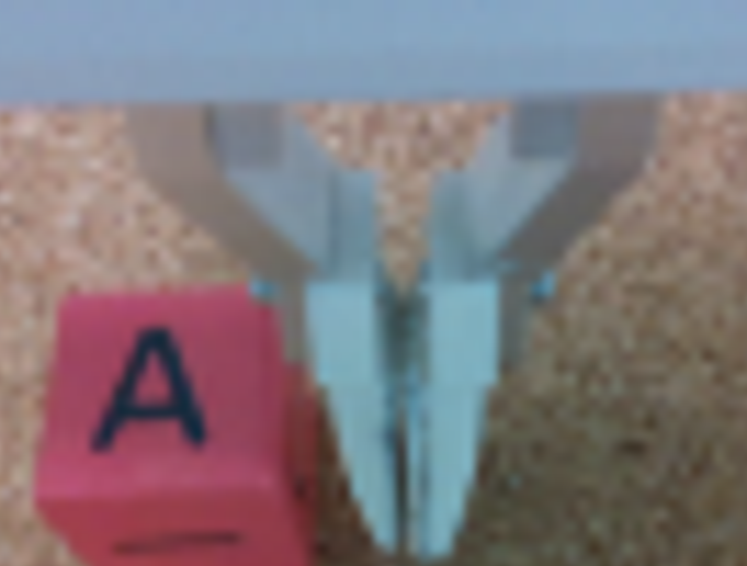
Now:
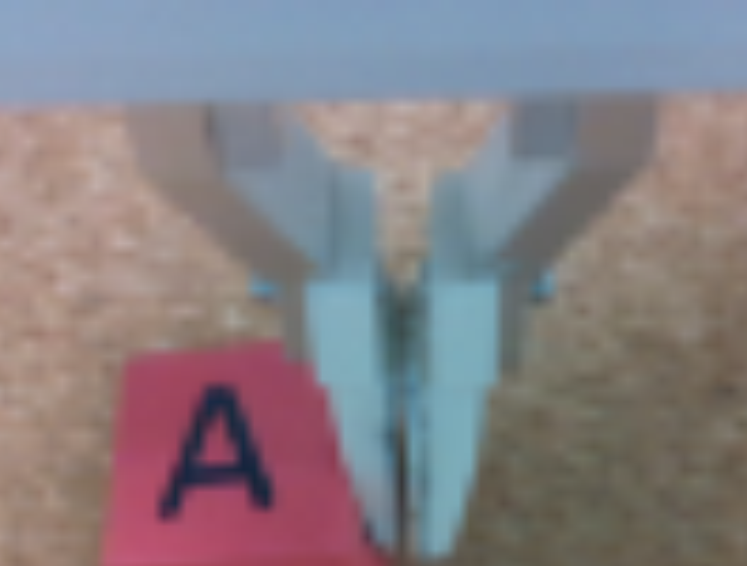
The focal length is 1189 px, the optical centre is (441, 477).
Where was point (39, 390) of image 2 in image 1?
out of view
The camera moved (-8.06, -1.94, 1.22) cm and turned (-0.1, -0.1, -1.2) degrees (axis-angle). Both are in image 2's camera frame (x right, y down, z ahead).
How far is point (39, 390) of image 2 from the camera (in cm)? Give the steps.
In image 1: out of view, so can't triangulate
Depth ≈ 21.8 cm
